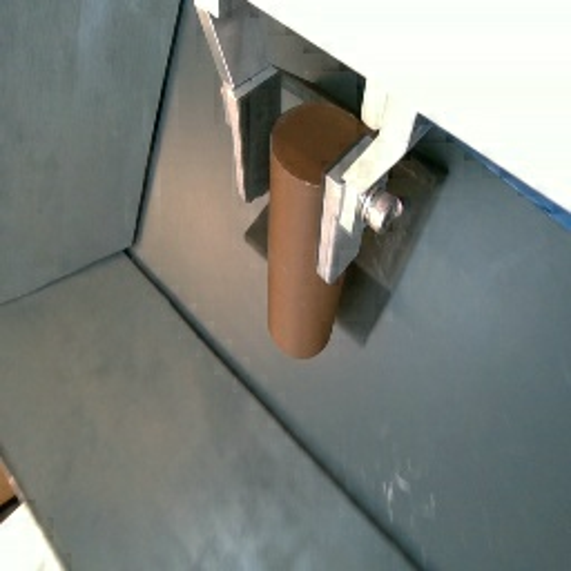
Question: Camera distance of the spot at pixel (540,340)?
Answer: 0.232m

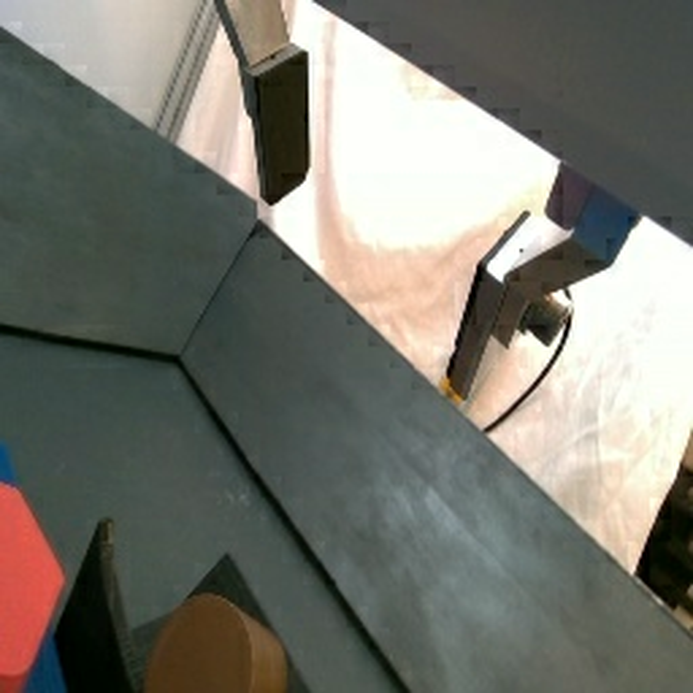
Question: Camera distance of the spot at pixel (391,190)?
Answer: 0.647m

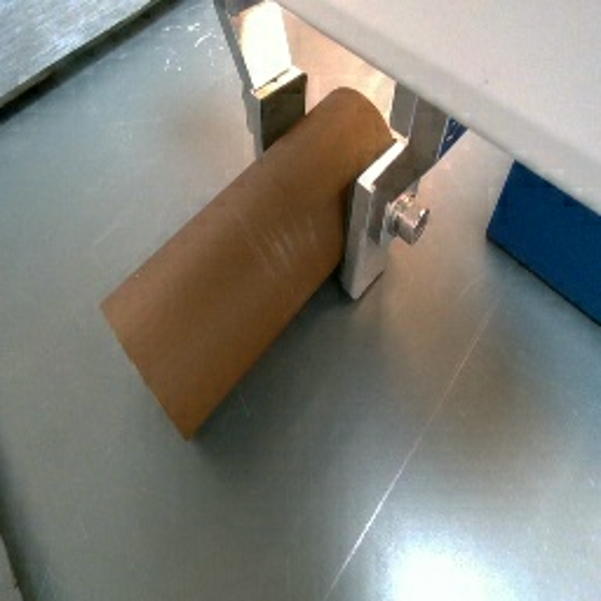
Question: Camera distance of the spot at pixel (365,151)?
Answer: 0.135m

